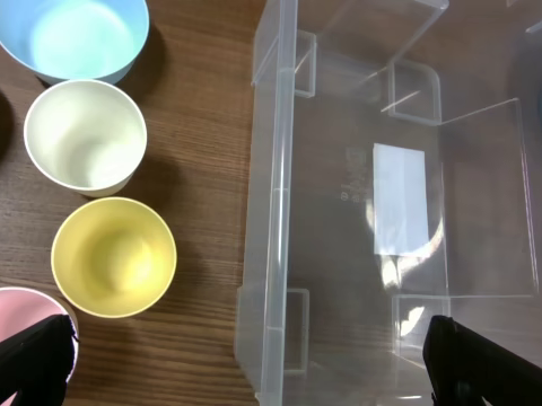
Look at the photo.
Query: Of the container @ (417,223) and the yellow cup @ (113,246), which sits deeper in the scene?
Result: Looks like the container.
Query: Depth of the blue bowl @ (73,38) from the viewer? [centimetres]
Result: I'd estimate 33 centimetres.
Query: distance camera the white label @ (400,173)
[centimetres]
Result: It's about 41 centimetres away.
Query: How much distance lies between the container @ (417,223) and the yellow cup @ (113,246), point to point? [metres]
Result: Roughly 0.32 metres in a straight line.
